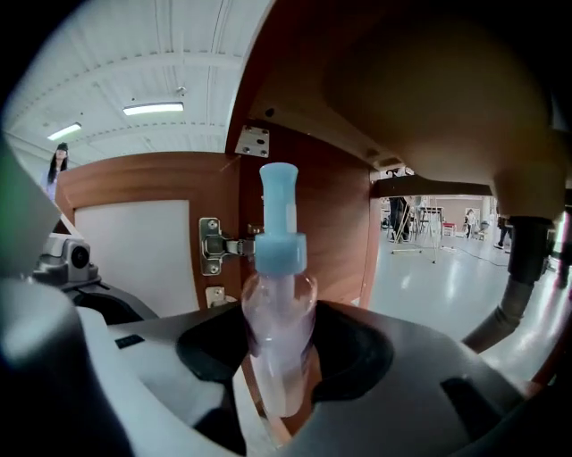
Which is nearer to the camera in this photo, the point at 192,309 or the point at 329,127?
the point at 192,309

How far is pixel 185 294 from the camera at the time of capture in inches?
4.86

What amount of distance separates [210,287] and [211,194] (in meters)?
0.099

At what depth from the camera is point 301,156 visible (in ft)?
0.637

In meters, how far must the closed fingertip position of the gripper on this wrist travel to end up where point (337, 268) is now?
0.186

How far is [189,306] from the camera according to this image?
0.125m

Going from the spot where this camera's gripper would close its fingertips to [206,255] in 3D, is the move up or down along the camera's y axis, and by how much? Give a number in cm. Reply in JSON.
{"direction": "up", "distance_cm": 3.2}

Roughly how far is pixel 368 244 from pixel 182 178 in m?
0.373

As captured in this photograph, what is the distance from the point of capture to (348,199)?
0.829 feet

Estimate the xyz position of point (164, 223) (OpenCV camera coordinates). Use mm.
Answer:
(-122, -12, 108)

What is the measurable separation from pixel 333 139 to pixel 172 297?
335mm

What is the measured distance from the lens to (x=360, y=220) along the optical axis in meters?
0.279

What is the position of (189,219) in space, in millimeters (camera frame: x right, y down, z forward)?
(-96, -16, 118)

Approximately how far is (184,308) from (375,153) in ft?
1.359

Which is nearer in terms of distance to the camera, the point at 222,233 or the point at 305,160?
the point at 222,233

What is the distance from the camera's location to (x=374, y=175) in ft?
0.977

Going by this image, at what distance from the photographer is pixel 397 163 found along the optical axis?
25.0 cm

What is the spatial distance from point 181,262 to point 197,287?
0.032 metres

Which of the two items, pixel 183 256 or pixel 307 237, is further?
pixel 307 237

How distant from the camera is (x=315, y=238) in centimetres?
22.2

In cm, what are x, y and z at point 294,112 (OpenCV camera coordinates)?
(1.1, -16.7, 14.6)

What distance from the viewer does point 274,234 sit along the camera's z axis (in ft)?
0.215

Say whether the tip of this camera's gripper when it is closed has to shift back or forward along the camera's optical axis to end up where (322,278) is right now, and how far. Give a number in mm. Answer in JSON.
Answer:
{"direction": "forward", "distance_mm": 132}

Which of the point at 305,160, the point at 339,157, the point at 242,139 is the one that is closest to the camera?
the point at 242,139

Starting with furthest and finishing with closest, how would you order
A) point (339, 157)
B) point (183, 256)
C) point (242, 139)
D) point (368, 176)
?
point (368, 176) > point (339, 157) > point (242, 139) > point (183, 256)

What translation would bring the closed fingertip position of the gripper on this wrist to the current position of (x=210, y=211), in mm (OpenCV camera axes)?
(-69, -76, 19)

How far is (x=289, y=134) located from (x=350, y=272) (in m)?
0.296
